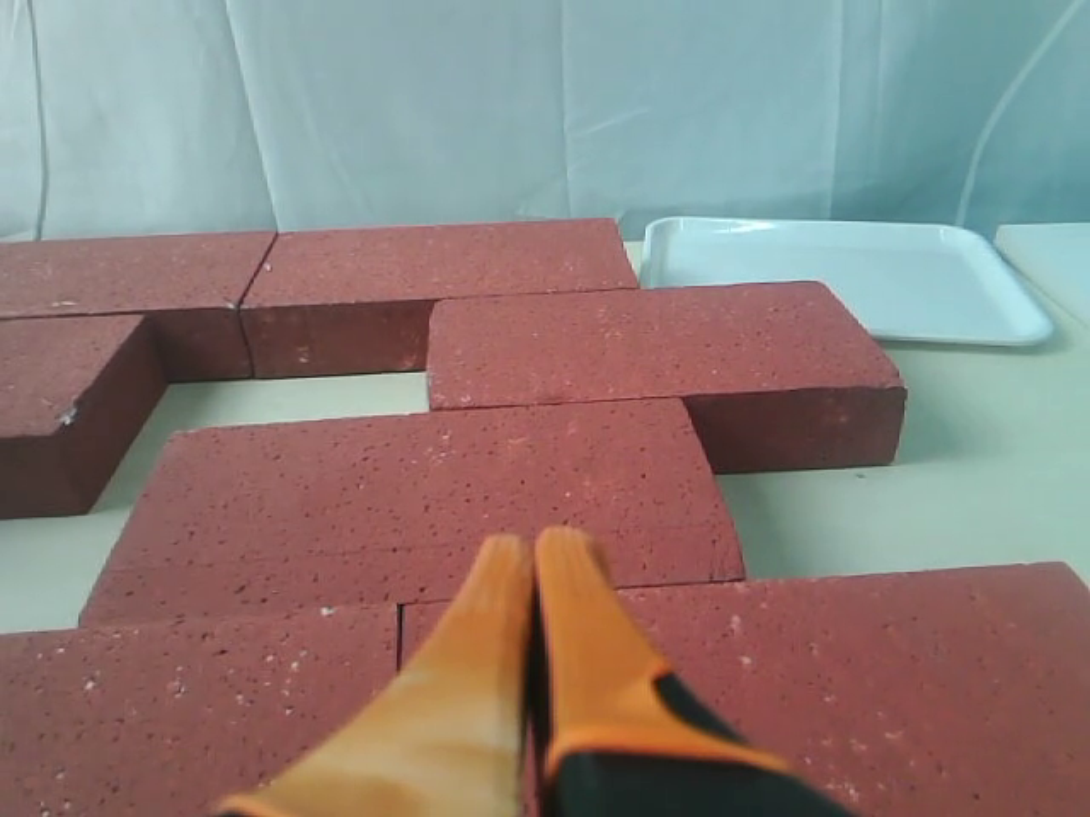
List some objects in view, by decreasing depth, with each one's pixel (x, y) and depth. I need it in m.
1. white tray: [901, 281], 0.619 m
2. red brick: [191, 288], 0.521 m
3. red brick: [332, 302], 0.502 m
4. red brick: [75, 394], 0.418 m
5. red brick: [768, 377], 0.414 m
6. red brick: [227, 521], 0.333 m
7. red brick: [963, 693], 0.259 m
8. red brick: [164, 717], 0.256 m

